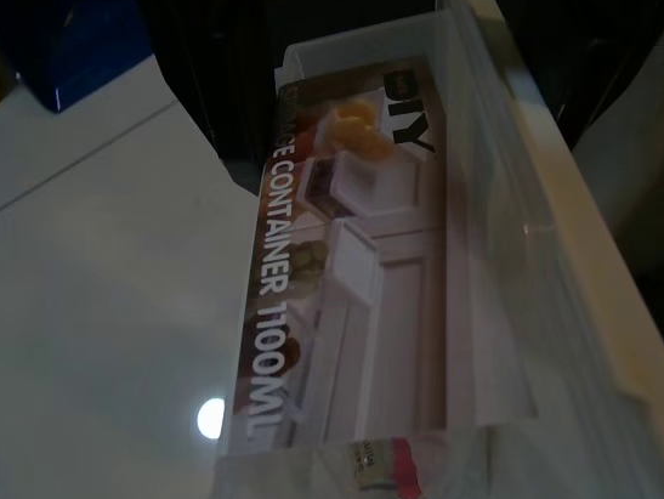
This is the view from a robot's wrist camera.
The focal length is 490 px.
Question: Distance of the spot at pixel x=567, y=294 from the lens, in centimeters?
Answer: 6.5

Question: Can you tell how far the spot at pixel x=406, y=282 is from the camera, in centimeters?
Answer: 8.3

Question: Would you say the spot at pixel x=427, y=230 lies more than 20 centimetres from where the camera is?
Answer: no

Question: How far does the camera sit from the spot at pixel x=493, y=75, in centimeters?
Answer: 8.1

